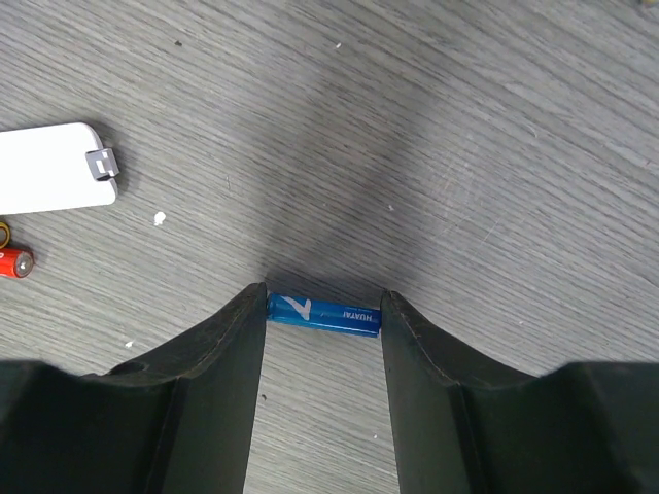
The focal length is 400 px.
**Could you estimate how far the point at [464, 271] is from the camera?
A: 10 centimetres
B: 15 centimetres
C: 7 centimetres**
B

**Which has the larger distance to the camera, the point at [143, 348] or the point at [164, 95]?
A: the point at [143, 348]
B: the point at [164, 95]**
A

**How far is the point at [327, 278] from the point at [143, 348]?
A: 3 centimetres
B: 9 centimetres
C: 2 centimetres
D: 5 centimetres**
B

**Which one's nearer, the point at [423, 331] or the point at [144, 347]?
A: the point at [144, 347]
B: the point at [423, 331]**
B

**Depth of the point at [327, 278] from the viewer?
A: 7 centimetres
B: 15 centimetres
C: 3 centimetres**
B

